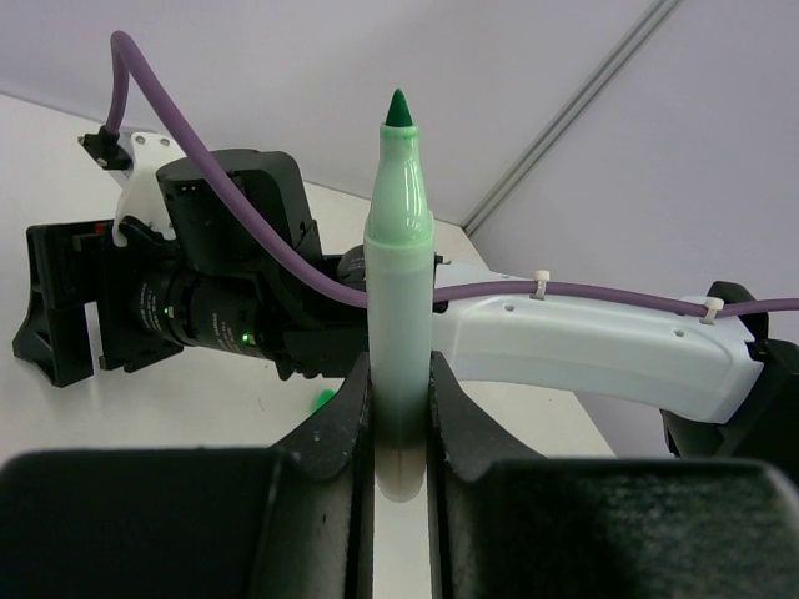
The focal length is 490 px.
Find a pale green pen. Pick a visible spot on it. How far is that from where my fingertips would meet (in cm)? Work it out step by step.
Where the fingertips would meet: pixel (401, 363), depth ≈ 14.9 cm
Pale green pen: pixel (401, 225), depth ≈ 9.2 cm
Forward = object depth - fingertip depth = 9.2 - 14.9 = -5.7 cm
Right of the fingertips ≈ 0.1 cm
Down from the fingertips ≈ -3.3 cm
Straight-line distance = √(forward² + right² + down²) = √((-5.7)² + 0.1² + (-3.3)²) = 6.6 cm
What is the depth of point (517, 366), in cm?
27.3
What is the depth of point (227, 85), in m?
0.644
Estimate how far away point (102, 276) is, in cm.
29.3
